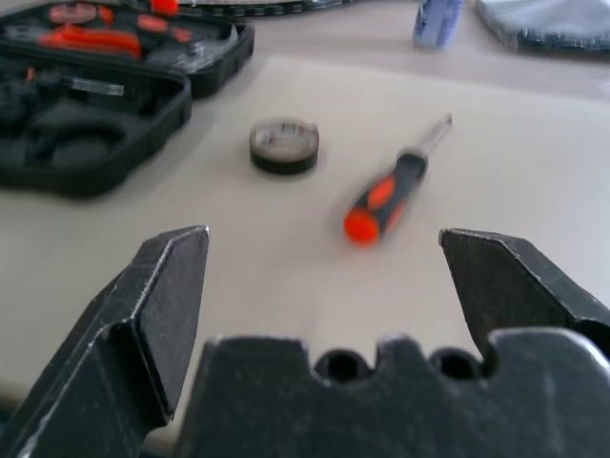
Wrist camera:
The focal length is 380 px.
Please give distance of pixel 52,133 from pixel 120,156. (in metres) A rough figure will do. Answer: ~0.06 metres
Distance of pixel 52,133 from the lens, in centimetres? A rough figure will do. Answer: ~25 centimetres
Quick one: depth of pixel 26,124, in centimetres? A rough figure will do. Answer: ~26 centimetres
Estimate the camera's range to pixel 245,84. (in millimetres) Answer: ~346 millimetres
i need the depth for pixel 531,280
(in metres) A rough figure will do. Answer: ~0.07 metres
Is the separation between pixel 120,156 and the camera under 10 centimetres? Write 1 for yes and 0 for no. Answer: 0
